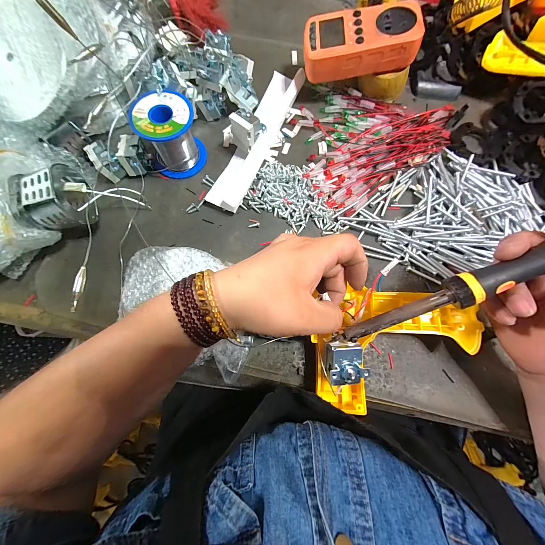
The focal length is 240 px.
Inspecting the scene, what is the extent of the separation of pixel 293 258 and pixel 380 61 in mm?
285

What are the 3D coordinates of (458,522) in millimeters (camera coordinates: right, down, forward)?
(108, 145, 138)

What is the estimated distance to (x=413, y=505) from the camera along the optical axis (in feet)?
0.47

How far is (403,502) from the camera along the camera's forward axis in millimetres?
145

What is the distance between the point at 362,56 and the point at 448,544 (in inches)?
16.53

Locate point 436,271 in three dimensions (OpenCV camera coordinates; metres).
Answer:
(0.175, -0.001, 0.254)

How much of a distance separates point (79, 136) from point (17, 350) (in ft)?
2.71

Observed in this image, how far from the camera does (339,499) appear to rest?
149mm

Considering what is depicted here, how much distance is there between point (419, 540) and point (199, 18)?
595 millimetres

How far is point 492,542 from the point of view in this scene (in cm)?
13.3

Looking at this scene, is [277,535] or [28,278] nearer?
[277,535]

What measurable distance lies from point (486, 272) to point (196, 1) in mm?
498

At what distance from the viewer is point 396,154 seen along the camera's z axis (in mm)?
295

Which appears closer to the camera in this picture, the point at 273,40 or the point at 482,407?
the point at 482,407

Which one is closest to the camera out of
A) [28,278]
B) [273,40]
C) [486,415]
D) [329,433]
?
[329,433]

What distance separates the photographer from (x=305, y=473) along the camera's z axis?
0.16 meters

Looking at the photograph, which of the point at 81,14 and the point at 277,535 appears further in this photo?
the point at 81,14

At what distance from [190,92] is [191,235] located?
0.18 m

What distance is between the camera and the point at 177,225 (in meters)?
0.28

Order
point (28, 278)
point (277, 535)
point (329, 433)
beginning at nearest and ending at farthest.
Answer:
point (277, 535)
point (329, 433)
point (28, 278)

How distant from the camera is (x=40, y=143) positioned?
0.27 meters

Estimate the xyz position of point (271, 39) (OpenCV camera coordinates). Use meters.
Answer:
(-0.001, -0.360, 0.367)

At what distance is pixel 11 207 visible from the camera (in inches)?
8.72
